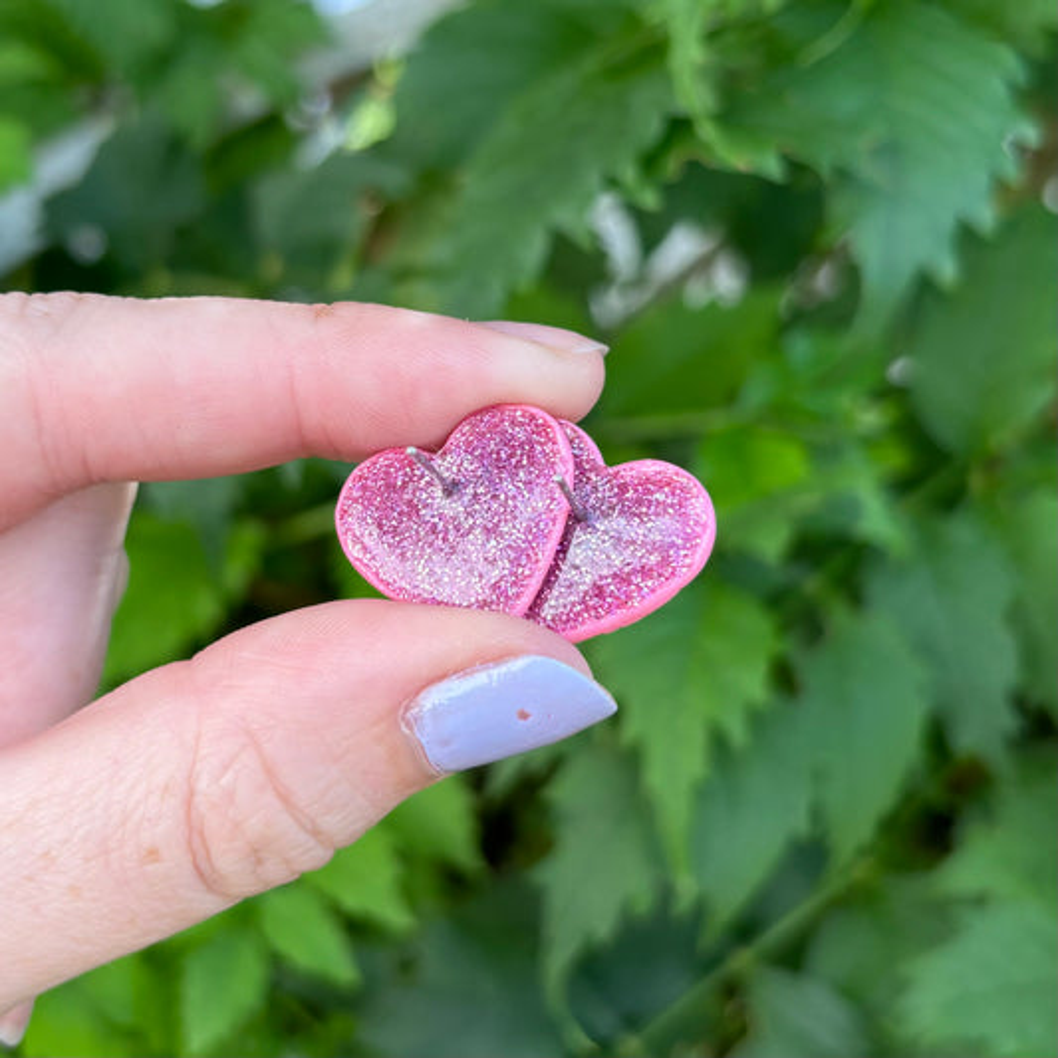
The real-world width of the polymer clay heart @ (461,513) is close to 0.9 in.
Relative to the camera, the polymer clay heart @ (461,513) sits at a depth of 6.4 in.
